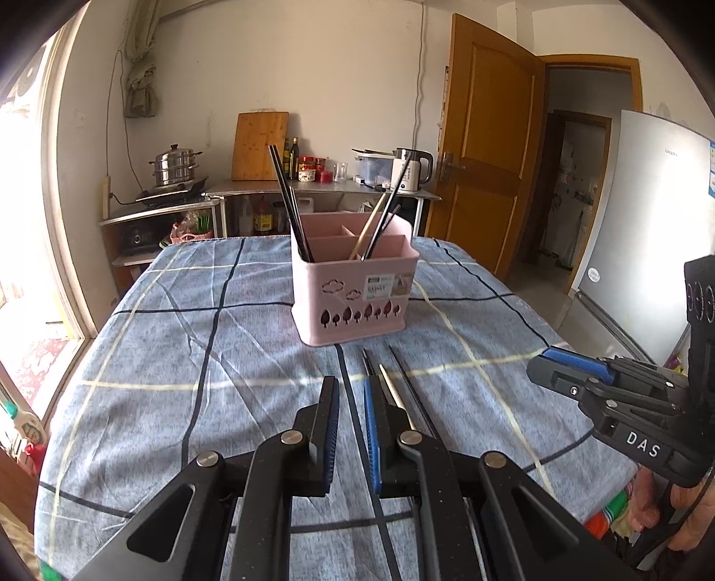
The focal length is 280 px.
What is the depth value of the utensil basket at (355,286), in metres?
0.316 m
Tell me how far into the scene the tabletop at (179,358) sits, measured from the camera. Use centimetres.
28.7 cm
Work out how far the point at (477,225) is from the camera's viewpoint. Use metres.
1.590 m
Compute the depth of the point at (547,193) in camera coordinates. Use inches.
94.8 in
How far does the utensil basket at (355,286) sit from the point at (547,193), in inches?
132.7 in
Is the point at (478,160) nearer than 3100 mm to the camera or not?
yes
